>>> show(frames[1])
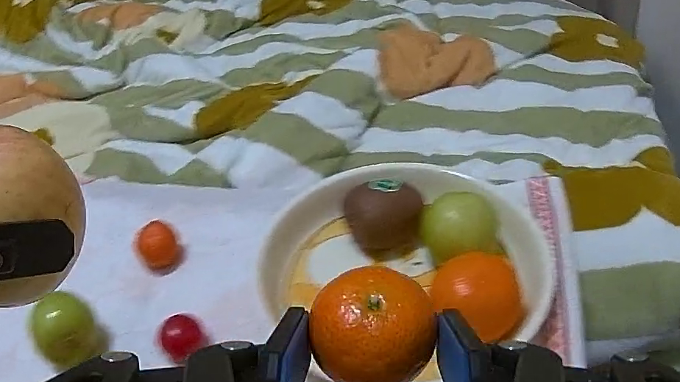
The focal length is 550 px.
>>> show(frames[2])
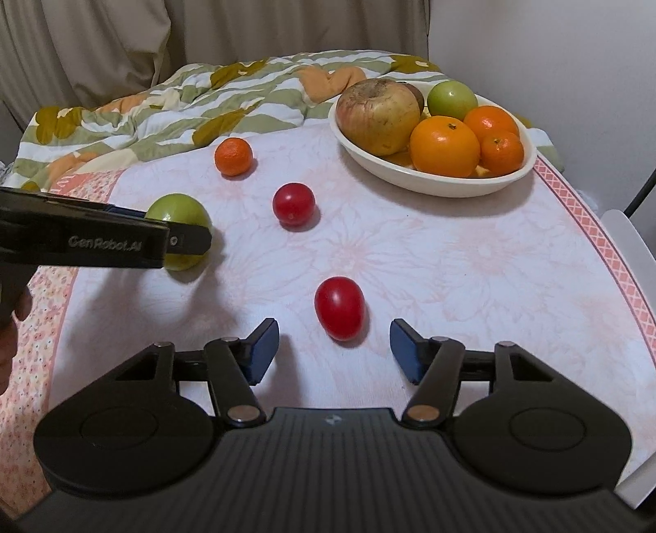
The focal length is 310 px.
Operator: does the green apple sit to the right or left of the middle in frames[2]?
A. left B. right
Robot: B
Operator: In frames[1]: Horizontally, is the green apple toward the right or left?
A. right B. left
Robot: B
